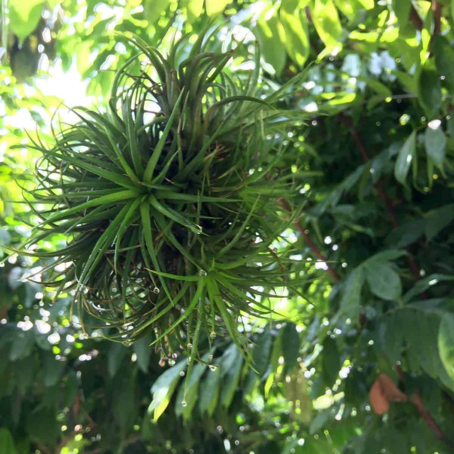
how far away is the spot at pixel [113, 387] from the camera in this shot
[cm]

It's about 120.5 centimeters away.

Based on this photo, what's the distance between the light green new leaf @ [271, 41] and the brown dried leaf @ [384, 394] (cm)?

I get 49.8 centimeters.

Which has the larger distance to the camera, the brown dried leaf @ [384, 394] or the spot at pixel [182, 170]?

That would be the brown dried leaf @ [384, 394].

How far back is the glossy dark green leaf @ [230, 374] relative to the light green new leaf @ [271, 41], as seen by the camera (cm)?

By about 19.3 centimeters.

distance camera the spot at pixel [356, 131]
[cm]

Roughly 119.2 centimeters.

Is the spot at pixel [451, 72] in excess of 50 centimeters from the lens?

Yes.

